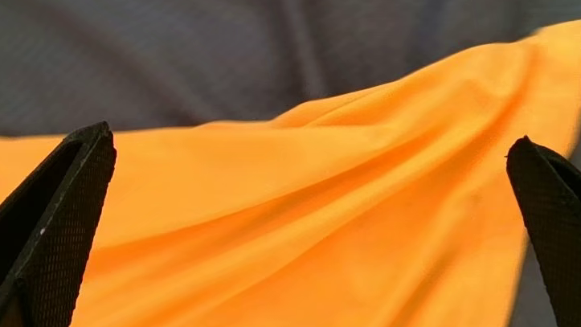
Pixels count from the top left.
> please estimate depth for the spot at (x=320, y=276)
In metres, please. Tell me briefly.
Depth: 0.283 m.
> Of the spot at (x=10, y=243) and the spot at (x=108, y=257), which sits deeper in the scene? Tell me briefly.
That would be the spot at (x=108, y=257).
> Find the depth of the spot at (x=338, y=222). In metres, please. Tell me briefly.
Estimated at 0.274 m.
> Find the distance between the spot at (x=560, y=79) and the camera. In metres, please. Tell me briefly.
About 0.250 m.
> Is the gap between the camera and the spot at (x=321, y=305) smaller than 0.1 m?
No
> What is the distance between the camera and the spot at (x=197, y=82)? In metres, please. Tell me briefly.
Estimated at 0.299 m.
